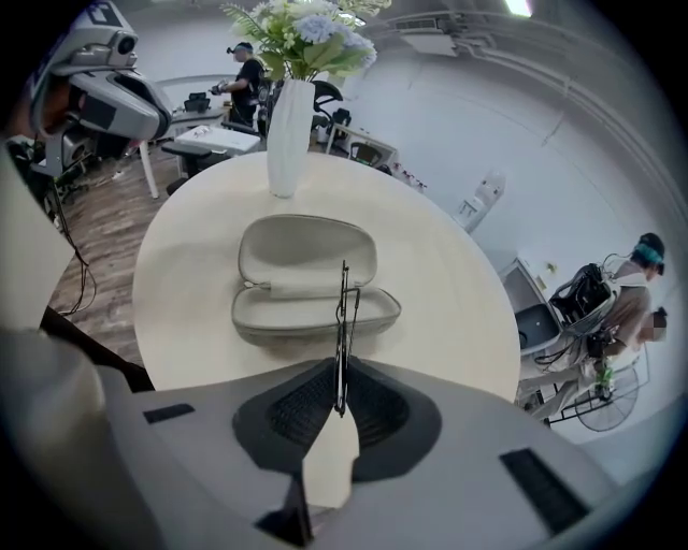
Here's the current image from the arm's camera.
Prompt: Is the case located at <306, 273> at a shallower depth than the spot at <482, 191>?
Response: yes

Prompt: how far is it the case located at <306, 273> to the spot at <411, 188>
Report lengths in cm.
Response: approx. 77.5 cm

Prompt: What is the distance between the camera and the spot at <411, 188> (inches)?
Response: approx. 27.8 in

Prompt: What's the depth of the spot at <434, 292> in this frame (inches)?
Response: approx. 10.7 in

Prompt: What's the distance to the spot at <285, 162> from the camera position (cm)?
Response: approx. 23.8 cm

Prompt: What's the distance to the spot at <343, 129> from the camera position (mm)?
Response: approx. 2318 mm

